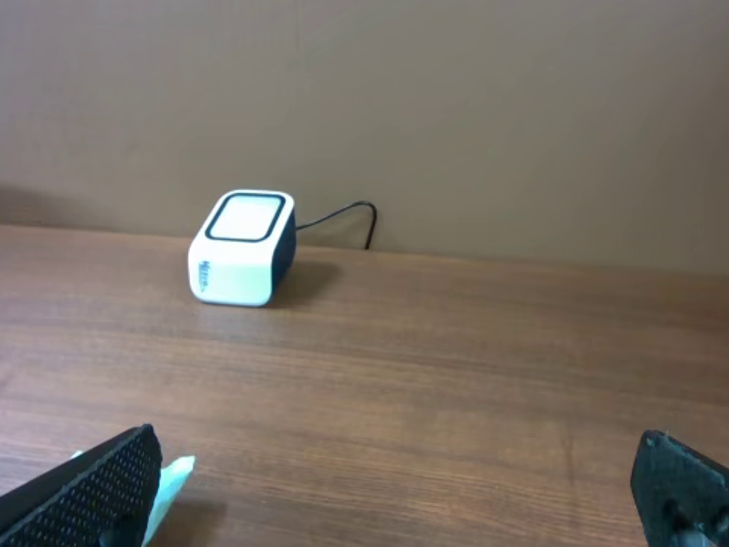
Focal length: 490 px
depth from camera for point (18, 284)
Measure in cm.
56.9 centimetres or so.
Please tell me the depth of point (0, 38) as seen from the camera. Measure in cm.
Close to 62.4 centimetres.
Camera-wise, point (97, 363) or point (456, 25), which is closer?
Point (97, 363) is nearer the lens.
Is point (395, 289) or point (710, 438) the nearer one?
That would be point (710, 438).
What's the camera's distance to point (391, 442) (cm)?
That's 33.8 centimetres.
For the log: distance between point (97, 363) and point (18, 284) (cm)?
They're about 21.7 centimetres apart.
